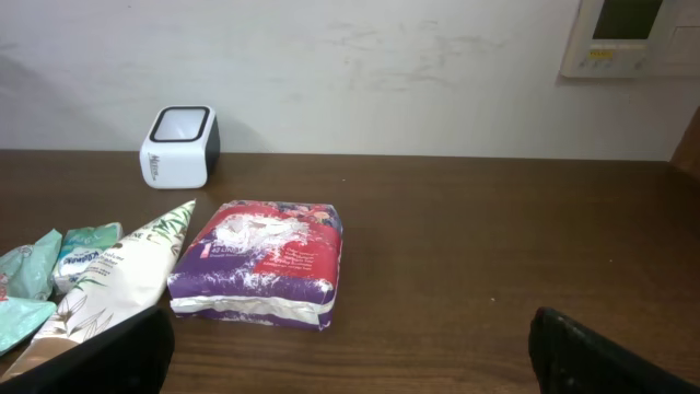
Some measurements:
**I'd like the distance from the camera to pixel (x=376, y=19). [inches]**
About 20.8 inches from the camera.

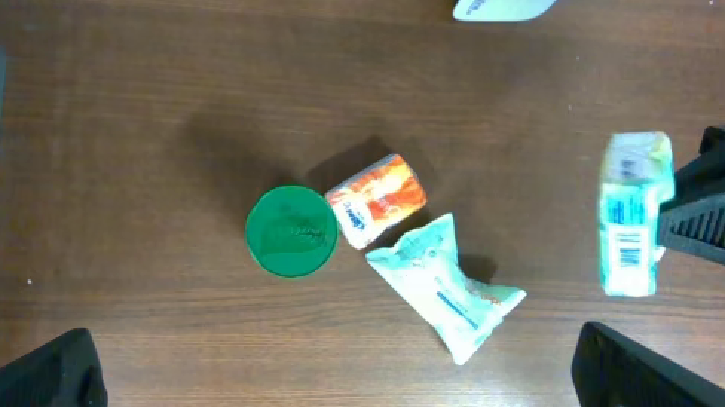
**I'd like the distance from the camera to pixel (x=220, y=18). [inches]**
About 16.2 inches from the camera.

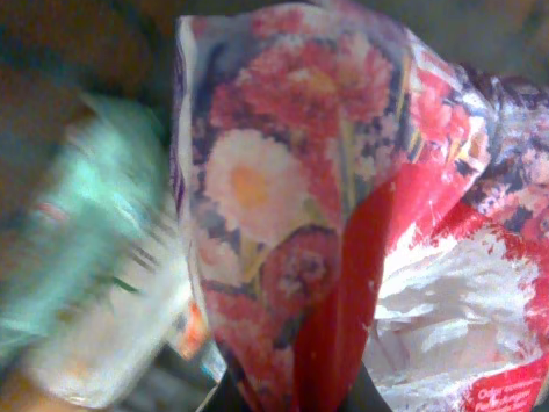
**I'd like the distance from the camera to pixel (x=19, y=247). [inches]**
About 6.8 inches from the camera.

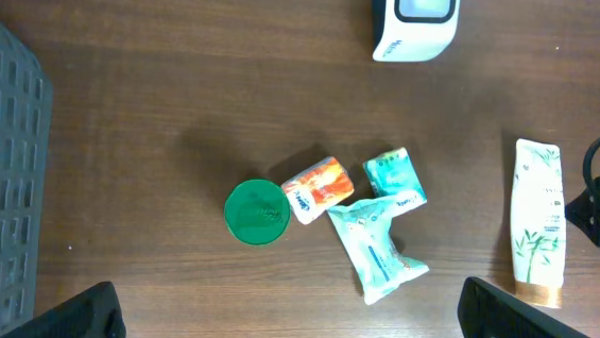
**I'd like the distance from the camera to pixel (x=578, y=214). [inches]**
About 14.5 inches from the camera.

